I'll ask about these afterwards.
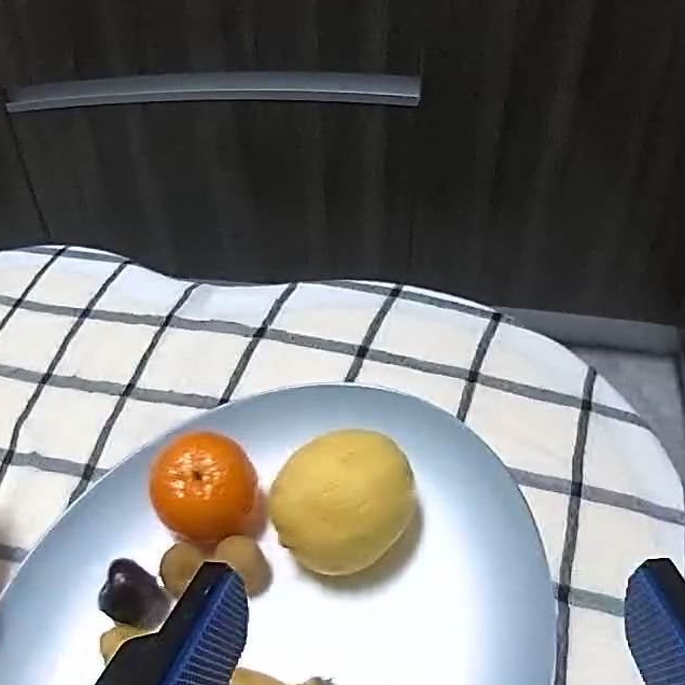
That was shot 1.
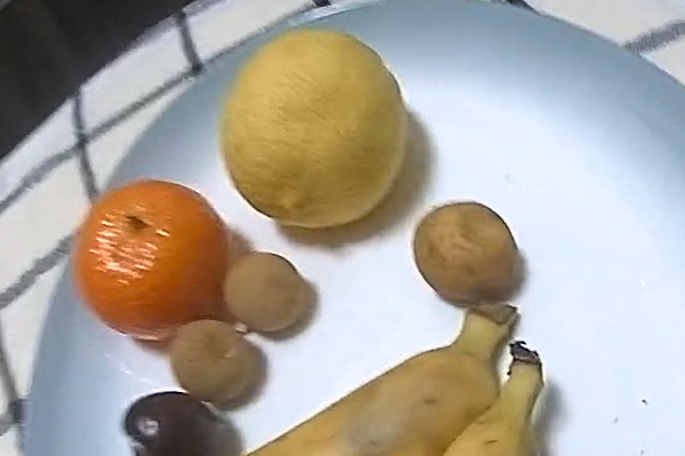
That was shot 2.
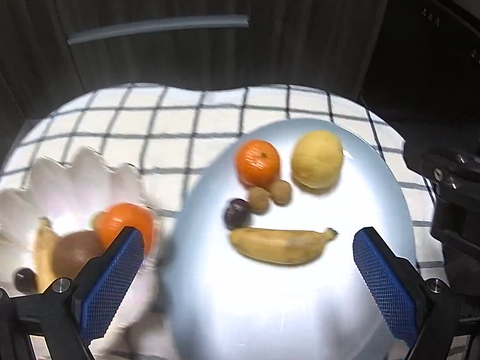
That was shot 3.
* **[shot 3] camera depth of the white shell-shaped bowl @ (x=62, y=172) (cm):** 23.4
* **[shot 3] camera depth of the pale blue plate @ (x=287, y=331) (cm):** 19.2
